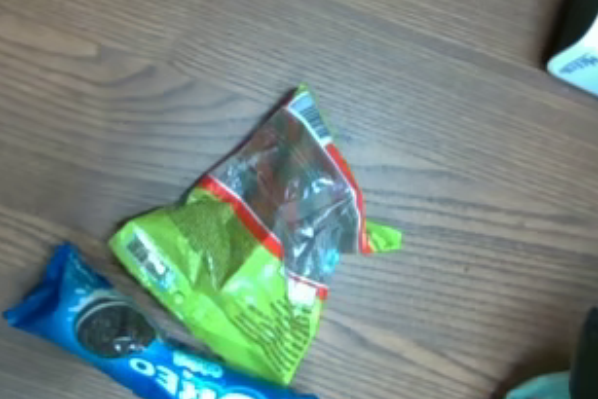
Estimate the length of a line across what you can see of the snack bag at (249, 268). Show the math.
True size ≈ 13.8 cm
Edge pixels: (184, 320), (357, 184)
Size in pixels = sqrt((357 - 184)^2 + (320 - 184)^2) = 220 px
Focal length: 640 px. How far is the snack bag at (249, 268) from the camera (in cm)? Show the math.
Depth = focal length * true size / size in pixels = 640 * 13.8 / 220 = 40.1 cm
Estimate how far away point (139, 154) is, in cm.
42.9
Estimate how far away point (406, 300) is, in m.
0.436
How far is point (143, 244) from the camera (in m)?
0.394
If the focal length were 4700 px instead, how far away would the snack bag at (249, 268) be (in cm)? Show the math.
Depth = focal length * true size / size in pixels = 4700 * 13.8 / 220 = 294.8 cm
